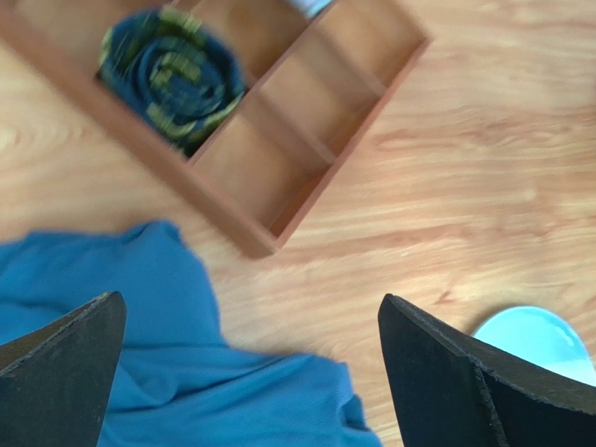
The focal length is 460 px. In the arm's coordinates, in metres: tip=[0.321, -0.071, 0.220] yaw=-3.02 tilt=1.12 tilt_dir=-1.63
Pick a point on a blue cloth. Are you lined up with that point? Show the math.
Blue cloth: pixel (236, 427)
Where the gripper would land if it went straight down: (160, 328)
Gap right in the picture ≈ 0.054 m
Gap up in the picture ≈ -0.065 m
Picture right, in the arm's axes = (cos(yaw), sin(yaw)) = (cos(-3.02), sin(-3.02)) = (-0.993, -0.121)
Picture up, in the arm's axes = (-sin(yaw), cos(yaw)) = (0.121, -0.993)
Move = gap right * picture right + gap up * picture up = 0.054 * (-0.993, -0.121) + (-0.065) * (0.121, -0.993) = (-0.061, 0.058) m
Goal = tip + move = (0.321, -0.071) + (-0.061, 0.058) = (0.260, -0.013) m
Length of the move = sqrt((-0.061)^2 + 0.058^2) = 0.084 m
Lined up (within 0.02 m)? 0.084 >= 0.02, so no
